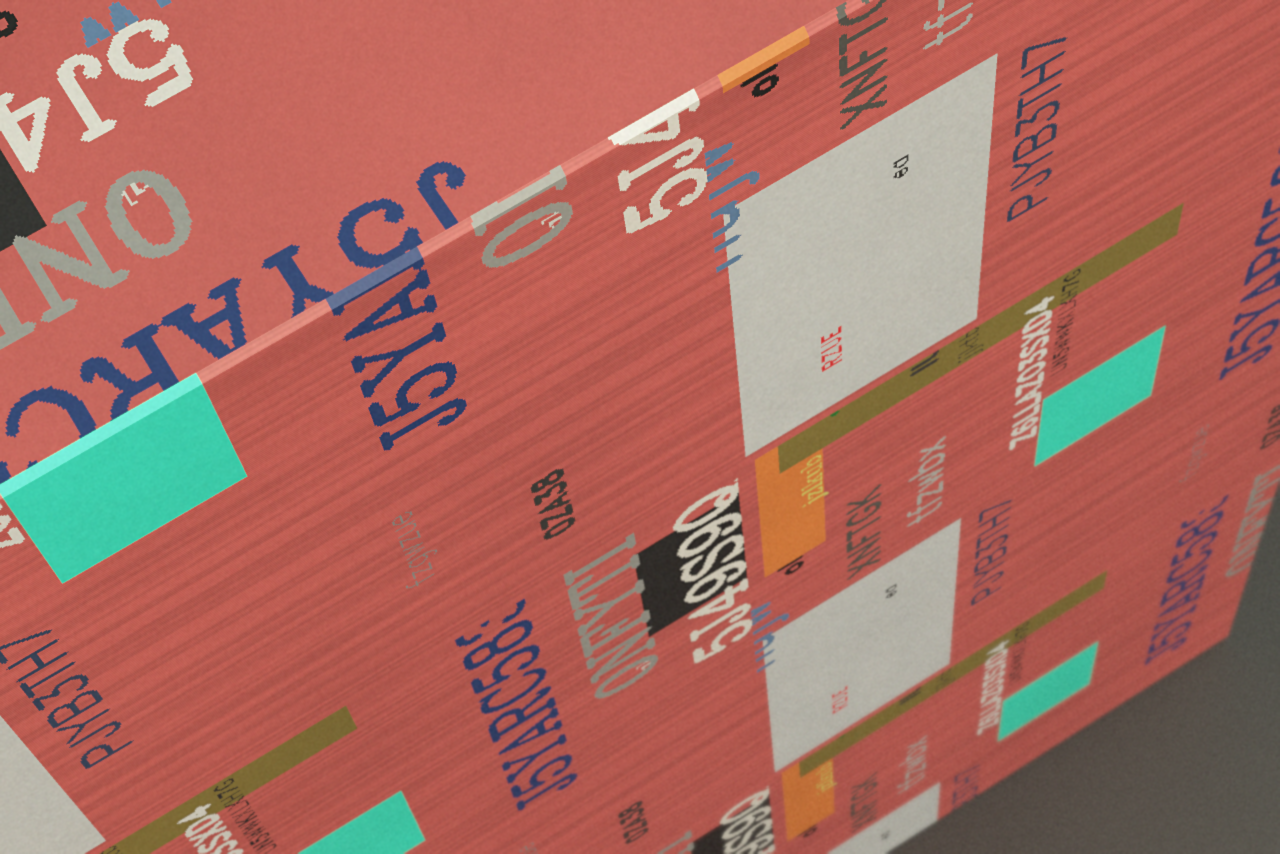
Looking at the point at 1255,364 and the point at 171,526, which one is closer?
the point at 171,526

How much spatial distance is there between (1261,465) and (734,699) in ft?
0.337

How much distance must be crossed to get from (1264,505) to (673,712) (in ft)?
0.420

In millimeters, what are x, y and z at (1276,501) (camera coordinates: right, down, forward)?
(119, 14, 518)

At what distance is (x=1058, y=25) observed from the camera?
272mm

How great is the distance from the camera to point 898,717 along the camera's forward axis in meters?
0.431

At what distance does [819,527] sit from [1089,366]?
41mm

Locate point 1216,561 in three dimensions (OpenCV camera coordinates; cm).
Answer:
(9.6, 2.2, 46.1)

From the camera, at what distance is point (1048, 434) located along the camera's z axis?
0.366m

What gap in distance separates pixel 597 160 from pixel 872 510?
0.387 ft

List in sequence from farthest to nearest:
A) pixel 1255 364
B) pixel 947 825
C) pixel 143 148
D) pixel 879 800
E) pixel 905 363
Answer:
pixel 947 825 > pixel 879 800 > pixel 1255 364 > pixel 905 363 > pixel 143 148

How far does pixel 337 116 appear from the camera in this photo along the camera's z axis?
0.807 ft

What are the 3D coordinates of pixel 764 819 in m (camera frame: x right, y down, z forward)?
(0.019, 0.061, 0.435)

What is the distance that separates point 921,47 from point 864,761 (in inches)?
7.89

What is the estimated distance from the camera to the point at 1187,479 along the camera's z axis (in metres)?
0.416

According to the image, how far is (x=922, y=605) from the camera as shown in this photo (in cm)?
39.3

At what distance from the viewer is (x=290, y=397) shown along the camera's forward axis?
0.247 m

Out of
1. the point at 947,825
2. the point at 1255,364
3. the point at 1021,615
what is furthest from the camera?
the point at 947,825

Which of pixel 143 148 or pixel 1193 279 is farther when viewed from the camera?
pixel 1193 279

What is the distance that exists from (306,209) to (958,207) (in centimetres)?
8.1

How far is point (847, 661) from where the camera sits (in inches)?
15.54

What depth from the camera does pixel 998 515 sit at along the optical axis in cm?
38.1

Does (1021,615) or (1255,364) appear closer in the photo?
(1255,364)
